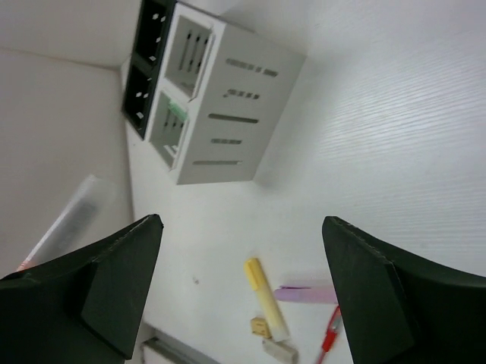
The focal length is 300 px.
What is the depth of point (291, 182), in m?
0.391
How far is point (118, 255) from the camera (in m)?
0.102
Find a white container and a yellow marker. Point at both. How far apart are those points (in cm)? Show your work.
White container: pixel (228, 80), depth: about 32.2 cm
Yellow marker: pixel (254, 271), depth: about 43.2 cm
Difference in the image plane: about 24.1 cm
Depth difference = 43.2 - 32.2 = 11.0 cm
Total distance = sqrt(difference in the image plane^2 + depth difference^2) = sqrt(24.1^2 + 11.0^2) = 26.5 cm
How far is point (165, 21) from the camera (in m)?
0.365
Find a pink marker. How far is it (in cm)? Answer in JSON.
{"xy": [304, 295], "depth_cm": 37.6}
